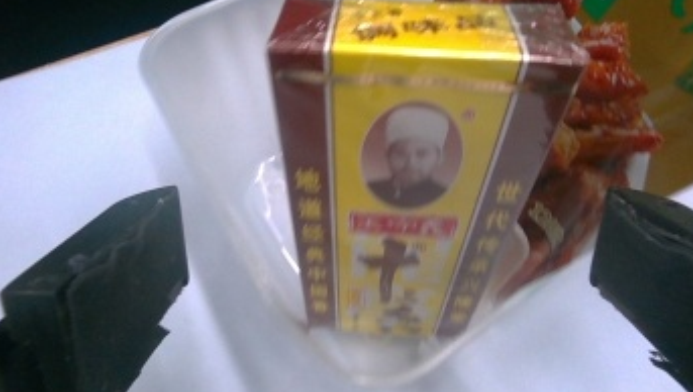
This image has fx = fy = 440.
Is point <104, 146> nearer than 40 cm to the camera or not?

Yes.

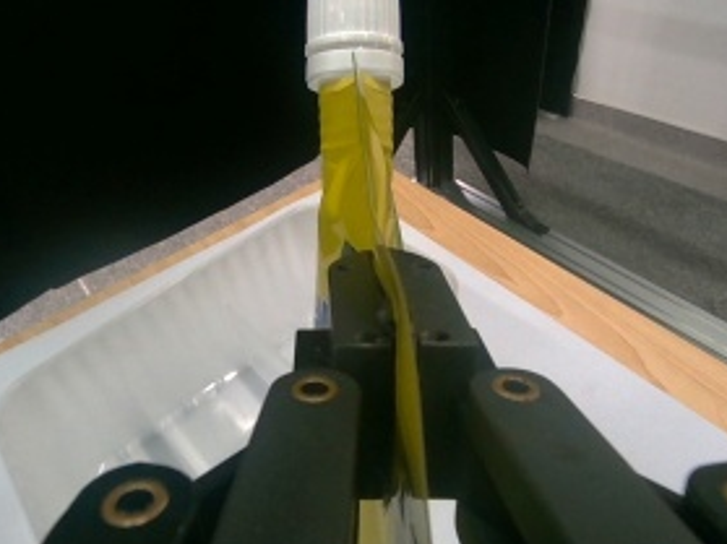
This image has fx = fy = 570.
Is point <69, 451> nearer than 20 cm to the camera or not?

No.

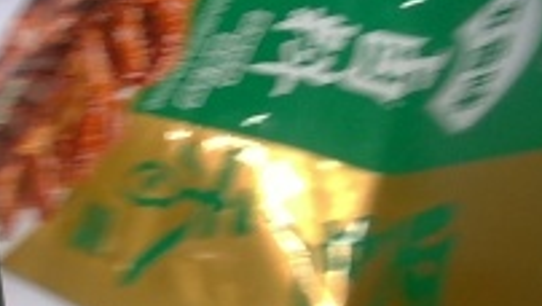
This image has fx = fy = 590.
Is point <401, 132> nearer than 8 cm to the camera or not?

No.

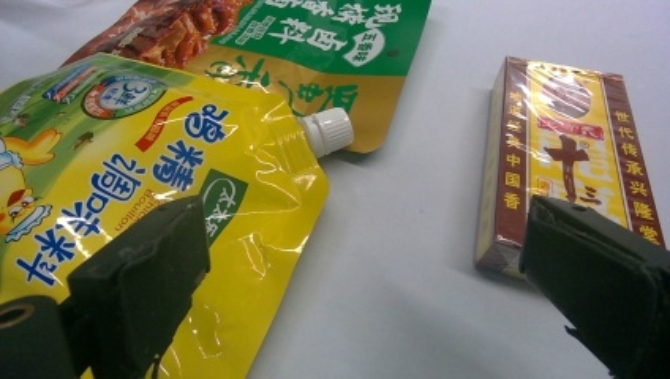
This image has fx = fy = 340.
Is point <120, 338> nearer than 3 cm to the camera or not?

No.

